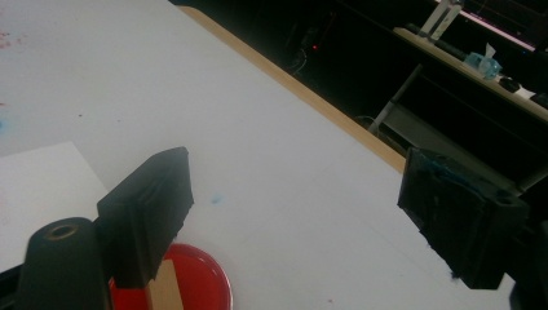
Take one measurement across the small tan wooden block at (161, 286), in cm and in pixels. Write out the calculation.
Physical size: about 1.5 cm
Edges: (147, 289), (176, 284)
Size in pixels = sqrt((176 - 147)^2 + (289 - 284)^2) = 29 px
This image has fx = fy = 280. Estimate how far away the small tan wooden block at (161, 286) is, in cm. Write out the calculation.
Depth = focal length * physical size / size in pixels = 280 * 1.5 / 29 = 14.5 cm
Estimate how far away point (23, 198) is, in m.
0.198
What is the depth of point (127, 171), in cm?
24.7
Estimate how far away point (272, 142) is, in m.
0.359
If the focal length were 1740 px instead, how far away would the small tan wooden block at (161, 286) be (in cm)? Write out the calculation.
Depth = focal length * physical size / size in pixels = 1740 * 1.5 / 29 = 90.0 cm
